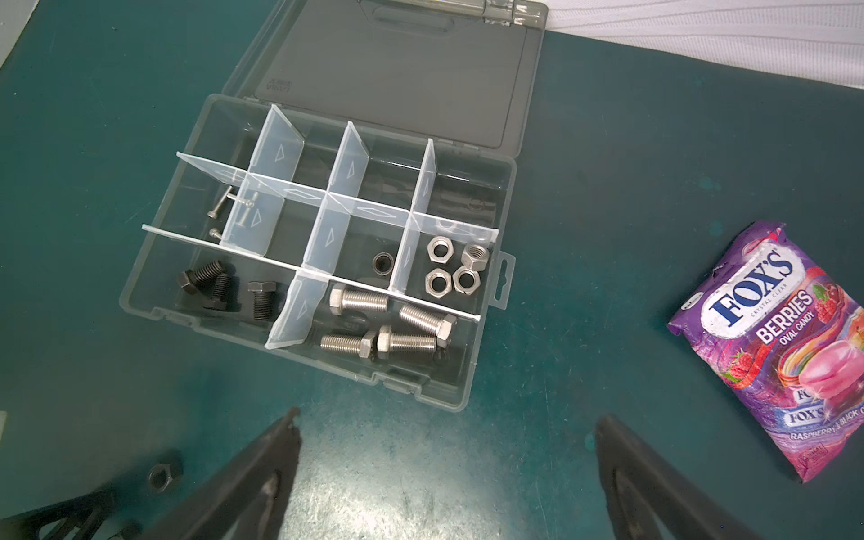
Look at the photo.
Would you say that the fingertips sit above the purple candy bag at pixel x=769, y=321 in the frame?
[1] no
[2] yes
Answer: 1
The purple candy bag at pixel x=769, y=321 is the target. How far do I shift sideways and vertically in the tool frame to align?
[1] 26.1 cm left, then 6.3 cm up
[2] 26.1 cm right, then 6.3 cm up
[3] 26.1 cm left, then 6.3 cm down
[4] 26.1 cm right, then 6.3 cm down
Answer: 4
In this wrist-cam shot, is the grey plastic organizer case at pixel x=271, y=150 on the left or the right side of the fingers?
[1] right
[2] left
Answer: 2
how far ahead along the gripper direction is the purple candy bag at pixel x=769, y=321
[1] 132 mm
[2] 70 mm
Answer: 1
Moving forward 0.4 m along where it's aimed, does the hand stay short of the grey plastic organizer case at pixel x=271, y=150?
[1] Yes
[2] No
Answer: 2
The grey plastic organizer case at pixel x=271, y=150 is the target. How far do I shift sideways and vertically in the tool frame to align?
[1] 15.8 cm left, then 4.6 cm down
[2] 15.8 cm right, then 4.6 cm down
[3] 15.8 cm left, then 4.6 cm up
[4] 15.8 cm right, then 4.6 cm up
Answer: 3
